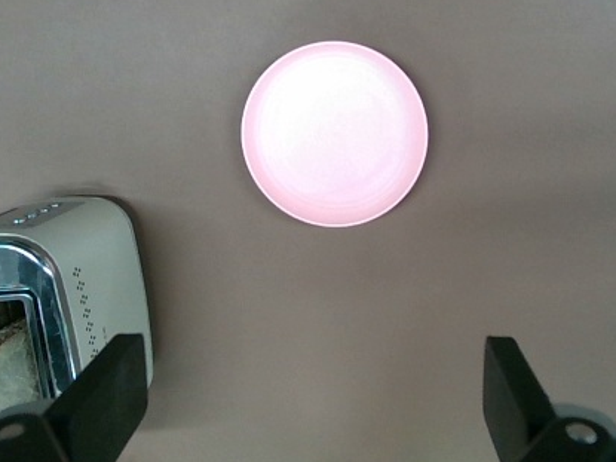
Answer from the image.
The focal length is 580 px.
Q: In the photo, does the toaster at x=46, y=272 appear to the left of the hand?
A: Yes
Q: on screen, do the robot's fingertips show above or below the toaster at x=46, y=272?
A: Below.
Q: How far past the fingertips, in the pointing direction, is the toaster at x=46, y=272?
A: 311 millimeters.
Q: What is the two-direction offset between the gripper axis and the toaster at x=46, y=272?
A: Left by 246 millimeters, down by 65 millimeters.
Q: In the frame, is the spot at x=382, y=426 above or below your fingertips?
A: Below.
